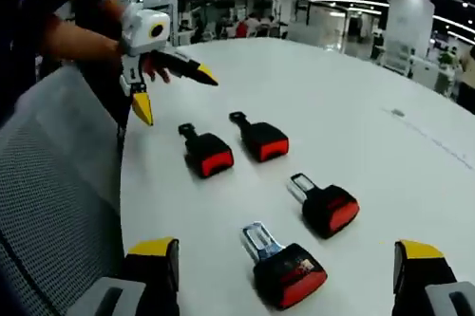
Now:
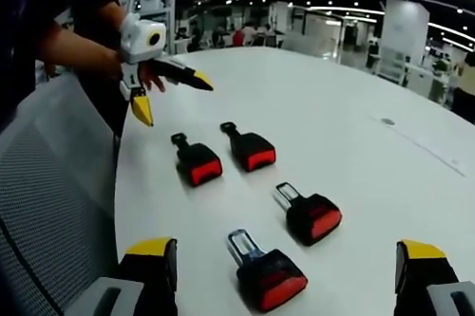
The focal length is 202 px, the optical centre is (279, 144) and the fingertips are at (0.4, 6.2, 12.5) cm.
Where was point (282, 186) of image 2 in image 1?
[297, 177]
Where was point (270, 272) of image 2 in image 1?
[289, 267]
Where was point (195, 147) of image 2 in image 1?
[204, 137]
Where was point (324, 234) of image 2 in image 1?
[342, 227]
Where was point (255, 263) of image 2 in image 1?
[272, 258]
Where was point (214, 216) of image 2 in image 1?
[226, 209]
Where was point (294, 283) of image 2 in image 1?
[314, 278]
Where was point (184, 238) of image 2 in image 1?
[194, 233]
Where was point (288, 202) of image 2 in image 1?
[303, 194]
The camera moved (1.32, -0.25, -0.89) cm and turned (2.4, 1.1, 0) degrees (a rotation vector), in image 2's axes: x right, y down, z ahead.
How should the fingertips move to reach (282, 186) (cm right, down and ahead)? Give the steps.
In image 1: (297, 177)
Lens distortion: small
Corrected for the turn = (297, 177) rotated by (-2.4, -1.1, 0) degrees = (293, 186)
Parallax in x = 293 - 282 = 11 px
Pixels from centre = 293 - 279 = 14 px
Depth = (focal length * move right - pixels from centre * move ahead) / parallax = (202 * 1.32 - 14 * (-0.89)) / 11 = (266.64 - (-12.46)) / 11 = 279.1 / 11 = 25.4 cm
Right of the camera = (x - centre x) * depth / focal length = (282 - 279) * 25.4 / 202 = 0.4 cm
Down from the camera = (y - centre y) * depth / focal length = (186 - 144) * 25.4 / 202 = 5.3 cm
From the fingertips = (right, down, depth) - fingertips = (0.4, 5.3, 25.4) - (0.4, 6.2, 12.5) = (0.0, -0.9, 12.9) cm
Between the fingers? no
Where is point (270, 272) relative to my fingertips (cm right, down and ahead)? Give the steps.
In image 1: (289, 267)
Lens distortion: too large to triangulate
Estimated depth: about 14.3 cm
Right of the camera: about -0.7 cm
Down from the camera: about 10.6 cm
From the fingertips = (right, down, depth) - fingertips = (-0.7, 10.6, 14.3) - (0.4, 6.2, 12.5) = (-1.1, 4.4, 1.8) cm
Between the fingers? no
